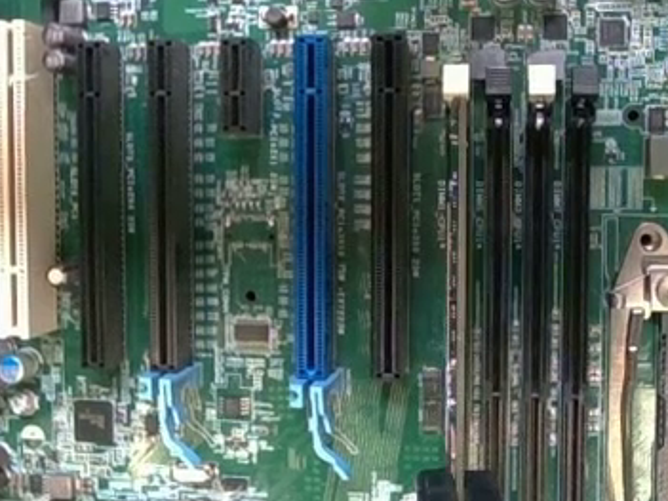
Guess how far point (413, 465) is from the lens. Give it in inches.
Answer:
~8.2 inches
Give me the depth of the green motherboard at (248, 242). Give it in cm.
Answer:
~21.2 centimetres
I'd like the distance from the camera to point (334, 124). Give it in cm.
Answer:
~20.4 centimetres
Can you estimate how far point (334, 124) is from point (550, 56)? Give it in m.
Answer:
~0.060 metres
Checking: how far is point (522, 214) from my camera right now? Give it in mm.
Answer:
~193 millimetres
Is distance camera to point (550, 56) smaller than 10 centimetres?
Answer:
no
